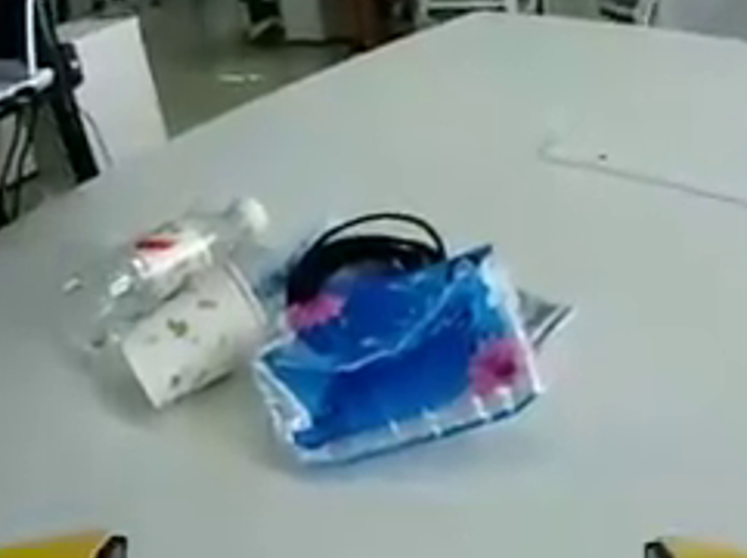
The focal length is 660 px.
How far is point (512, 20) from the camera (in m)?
1.18
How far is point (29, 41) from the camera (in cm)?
59.6
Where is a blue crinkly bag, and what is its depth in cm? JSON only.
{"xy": [388, 361], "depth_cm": 33.2}
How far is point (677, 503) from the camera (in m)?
0.28
